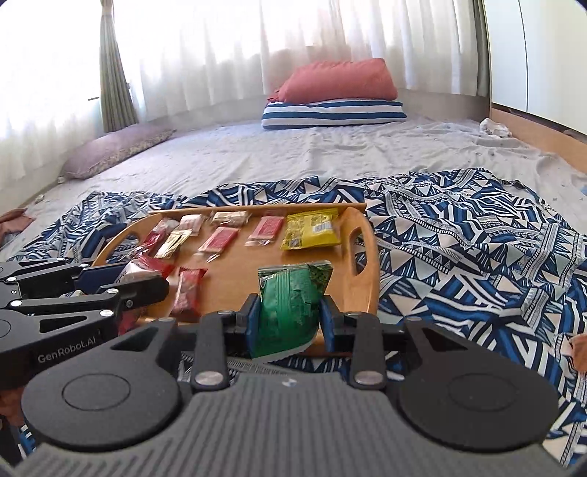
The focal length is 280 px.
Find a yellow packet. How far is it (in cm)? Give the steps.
Pixel: (308, 229)
Opposite edges: (285, 231), (333, 226)
Size in pixels = √((333 − 285)² + (231 − 226)²) = 48 px
Actual size ≈ 6.4 cm
Depth = focal length × actual size ÷ size in pixels = 280 × 6.4 ÷ 48 = 37.3 cm
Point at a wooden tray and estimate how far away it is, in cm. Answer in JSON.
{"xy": [229, 280], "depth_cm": 30.9}
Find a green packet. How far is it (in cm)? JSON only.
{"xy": [292, 290], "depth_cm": 13.5}
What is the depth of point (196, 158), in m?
0.89
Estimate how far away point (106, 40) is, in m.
1.09
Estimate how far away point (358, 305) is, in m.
0.24
